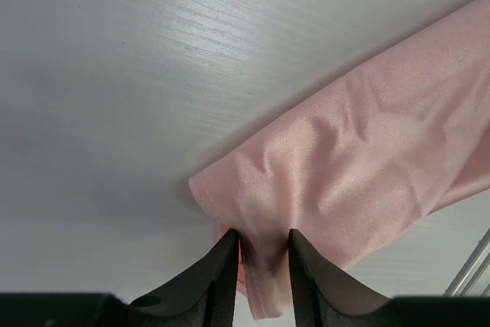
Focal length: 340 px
To line the gripper up with the cloth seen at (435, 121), it needs to move eight centimetres right.
